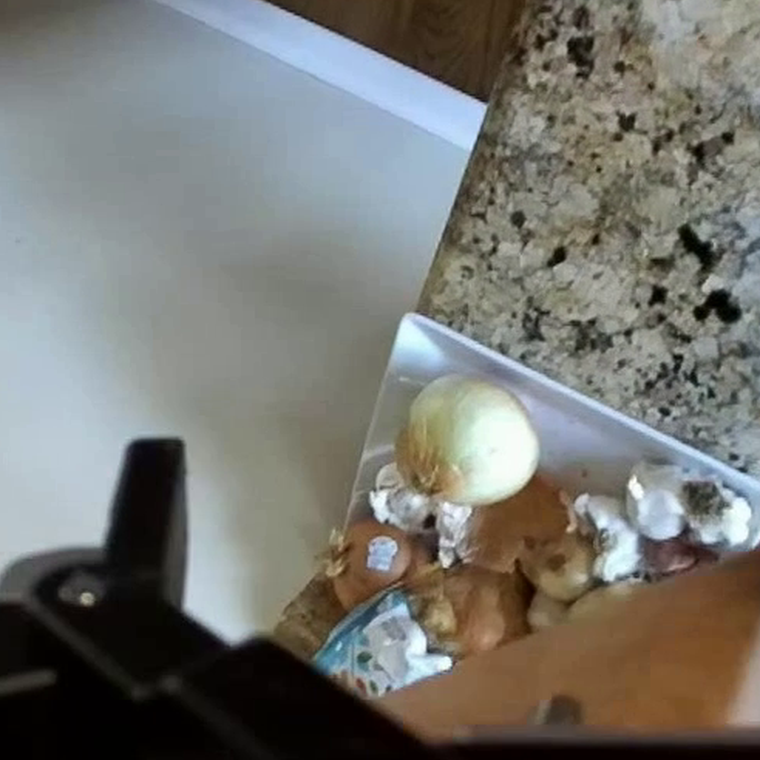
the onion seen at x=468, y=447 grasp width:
9.0 centimetres
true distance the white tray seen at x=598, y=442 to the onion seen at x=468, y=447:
9.1 centimetres
